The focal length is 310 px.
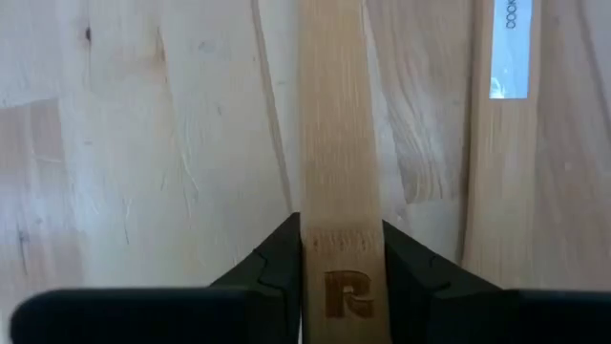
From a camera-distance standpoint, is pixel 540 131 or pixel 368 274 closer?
pixel 368 274

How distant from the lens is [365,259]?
8.1 cm

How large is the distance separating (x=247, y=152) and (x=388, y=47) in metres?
0.070

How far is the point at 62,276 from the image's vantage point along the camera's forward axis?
0.432ft

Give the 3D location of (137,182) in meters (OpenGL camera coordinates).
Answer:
(-0.071, -0.004, -0.130)

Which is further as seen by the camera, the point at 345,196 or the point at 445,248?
the point at 445,248

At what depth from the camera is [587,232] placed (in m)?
0.112

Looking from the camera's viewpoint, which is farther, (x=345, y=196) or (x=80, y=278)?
(x=80, y=278)

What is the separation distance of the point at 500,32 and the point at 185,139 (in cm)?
13.0

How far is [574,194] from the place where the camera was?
113 mm

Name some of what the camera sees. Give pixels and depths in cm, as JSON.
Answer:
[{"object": "wooden handle", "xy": [336, 143], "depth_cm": 9.0}, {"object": "paper label", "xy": [508, 48], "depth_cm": 11.5}]

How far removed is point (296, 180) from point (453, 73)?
0.242 feet

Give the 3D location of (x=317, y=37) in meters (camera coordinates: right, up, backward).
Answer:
(0.004, 0.043, -0.098)

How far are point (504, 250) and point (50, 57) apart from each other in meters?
0.205

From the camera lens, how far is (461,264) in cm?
11.6

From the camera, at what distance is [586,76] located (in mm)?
115

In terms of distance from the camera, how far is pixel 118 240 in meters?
0.130

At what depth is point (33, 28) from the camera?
0.138 m
